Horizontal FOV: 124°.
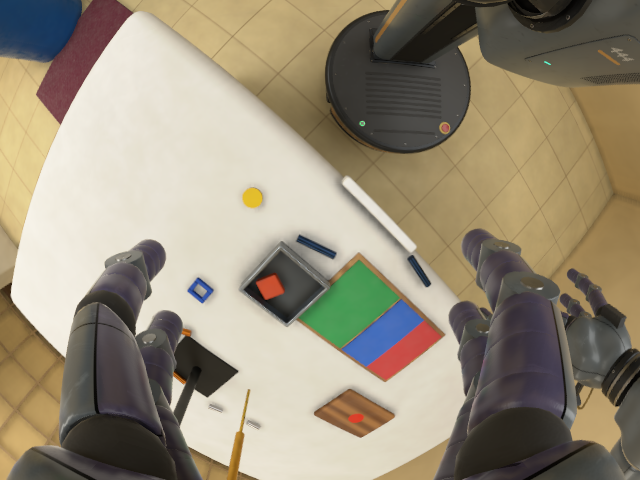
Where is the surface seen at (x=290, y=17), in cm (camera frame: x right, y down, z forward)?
(-13.5, -101.6, 108.5)

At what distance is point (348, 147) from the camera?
4.254 ft

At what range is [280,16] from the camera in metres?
1.08

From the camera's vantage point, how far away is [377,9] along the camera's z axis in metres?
1.08

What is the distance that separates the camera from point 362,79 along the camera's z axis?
966 millimetres

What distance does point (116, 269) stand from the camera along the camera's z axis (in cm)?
9.7

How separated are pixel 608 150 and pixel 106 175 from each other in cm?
245.7

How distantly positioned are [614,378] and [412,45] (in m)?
0.94

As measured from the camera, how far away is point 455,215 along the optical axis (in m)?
1.42

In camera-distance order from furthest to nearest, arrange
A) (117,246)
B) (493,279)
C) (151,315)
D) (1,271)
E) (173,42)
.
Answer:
1. (1,271)
2. (151,315)
3. (117,246)
4. (173,42)
5. (493,279)

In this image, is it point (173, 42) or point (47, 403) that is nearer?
point (173, 42)

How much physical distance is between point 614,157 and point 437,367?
6.162 ft

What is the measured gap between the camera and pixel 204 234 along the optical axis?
55.6 centimetres

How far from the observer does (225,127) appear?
493mm

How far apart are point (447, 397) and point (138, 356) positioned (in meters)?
0.91

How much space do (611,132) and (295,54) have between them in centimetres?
187.6

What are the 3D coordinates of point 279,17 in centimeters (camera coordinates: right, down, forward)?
(-18.5, -101.8, 108.3)

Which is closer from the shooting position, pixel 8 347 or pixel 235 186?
pixel 235 186

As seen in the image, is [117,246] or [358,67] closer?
[117,246]

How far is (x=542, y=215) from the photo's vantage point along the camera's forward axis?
143.2 cm

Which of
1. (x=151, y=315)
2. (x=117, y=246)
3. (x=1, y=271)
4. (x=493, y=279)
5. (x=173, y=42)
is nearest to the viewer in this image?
(x=493, y=279)

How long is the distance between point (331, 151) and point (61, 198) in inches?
42.35

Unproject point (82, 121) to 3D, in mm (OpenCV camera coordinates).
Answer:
(-516, -257, 462)
